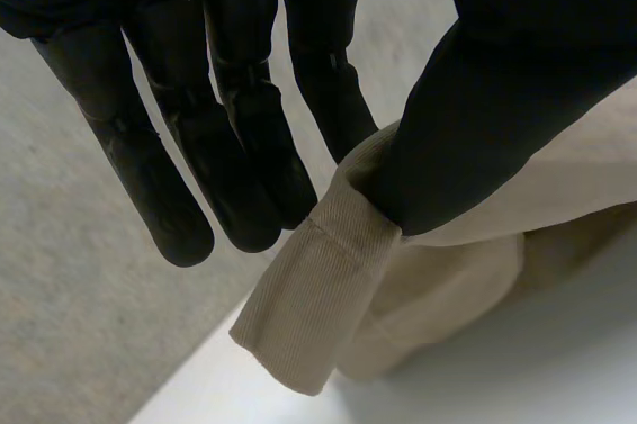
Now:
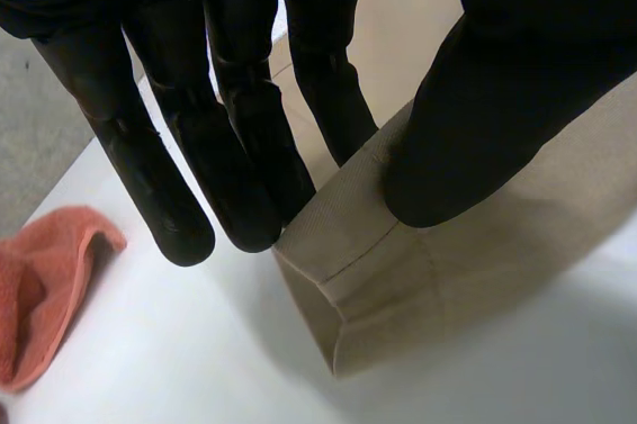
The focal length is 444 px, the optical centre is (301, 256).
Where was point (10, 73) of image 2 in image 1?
[105, 328]
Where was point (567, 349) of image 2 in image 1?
out of view
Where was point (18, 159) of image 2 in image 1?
[93, 404]
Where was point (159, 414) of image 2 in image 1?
out of view
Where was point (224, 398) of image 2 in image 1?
out of view
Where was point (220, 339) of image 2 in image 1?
out of view
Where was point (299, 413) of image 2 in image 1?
out of view
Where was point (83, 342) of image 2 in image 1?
out of view
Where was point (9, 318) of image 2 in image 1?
out of view
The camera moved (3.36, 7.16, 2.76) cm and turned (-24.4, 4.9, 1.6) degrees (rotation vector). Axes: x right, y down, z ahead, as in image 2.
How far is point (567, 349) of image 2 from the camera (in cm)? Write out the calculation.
Same point in image 1: out of view, so can't triangulate
Depth by eye ≈ 11.1 cm
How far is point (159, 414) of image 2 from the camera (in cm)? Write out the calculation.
Same point in image 1: out of view, so can't triangulate
Depth by eye ≈ 19.3 cm
